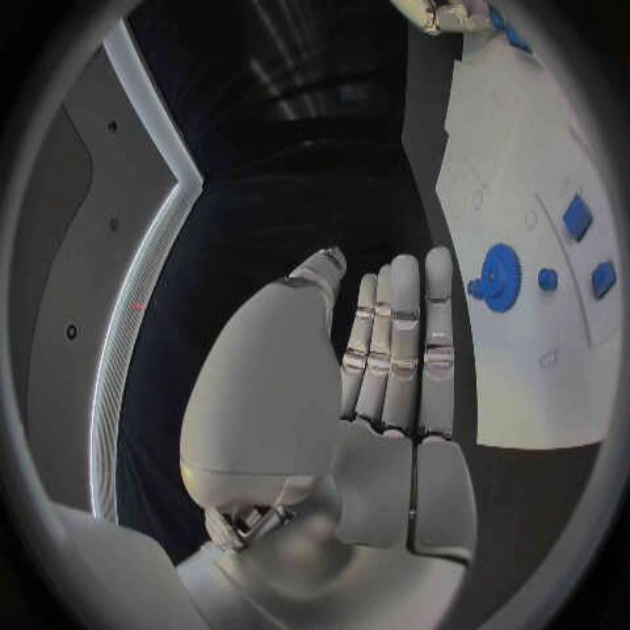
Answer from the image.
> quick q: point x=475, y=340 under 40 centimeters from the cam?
yep
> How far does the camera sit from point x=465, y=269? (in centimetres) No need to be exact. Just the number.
22
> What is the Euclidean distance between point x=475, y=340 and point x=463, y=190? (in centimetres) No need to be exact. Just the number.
19
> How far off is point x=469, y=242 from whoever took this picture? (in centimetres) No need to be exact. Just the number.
20
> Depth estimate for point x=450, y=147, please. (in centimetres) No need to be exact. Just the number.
21
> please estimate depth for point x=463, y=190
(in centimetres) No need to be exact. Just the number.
20
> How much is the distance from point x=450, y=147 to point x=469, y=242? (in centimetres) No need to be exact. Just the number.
16
